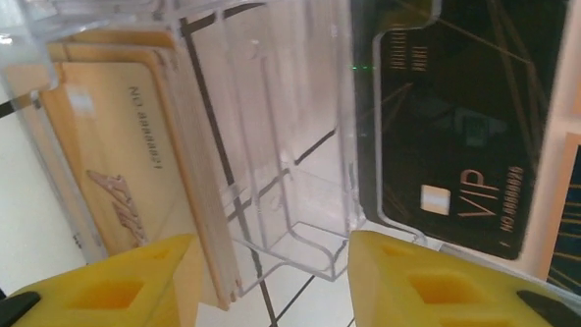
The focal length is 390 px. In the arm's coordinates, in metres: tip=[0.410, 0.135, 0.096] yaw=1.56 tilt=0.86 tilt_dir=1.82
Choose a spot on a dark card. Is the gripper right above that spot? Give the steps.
Dark card: pixel (453, 90)
Spot straight below the gripper: (209, 218)
Gap right in the picture ≈ 0.058 m
Gap up in the picture ≈ 0.033 m
Picture right, in the arm's axes = (cos(yaw), sin(yaw)) = (cos(1.56), sin(1.56)) = (0.011, 1.000)
Picture up, in the arm's axes = (-sin(yaw), cos(yaw)) = (-1.000, 0.011)
Move = gap right × picture right + gap up × picture up = 0.058 × (0.011, 1.000) + 0.033 × (-1.000, 0.011) = (-0.032, 0.058) m
Goal = tip + move = (0.410, 0.135) + (-0.032, 0.058) = (0.378, 0.193) m
Distance to move = √((-0.032)² + 0.058²) = 0.066 m
Lined up (within 0.02 m)? 0.066 ≥ 0.02, so no
